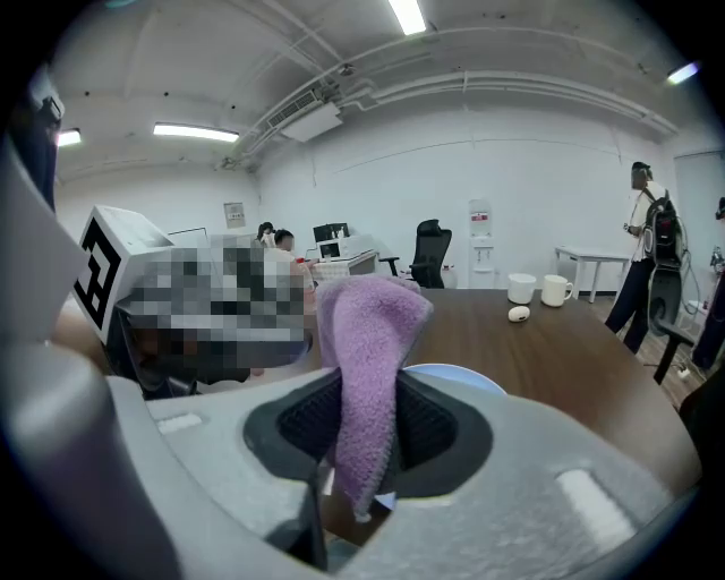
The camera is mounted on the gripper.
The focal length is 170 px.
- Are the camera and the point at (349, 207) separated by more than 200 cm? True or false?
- True
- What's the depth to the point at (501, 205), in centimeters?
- 198.5 cm
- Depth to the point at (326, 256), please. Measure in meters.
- 2.222 m
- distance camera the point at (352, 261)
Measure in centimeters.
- 217.7 cm
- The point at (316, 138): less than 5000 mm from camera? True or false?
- True
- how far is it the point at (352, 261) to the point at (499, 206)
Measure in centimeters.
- 226.6 cm
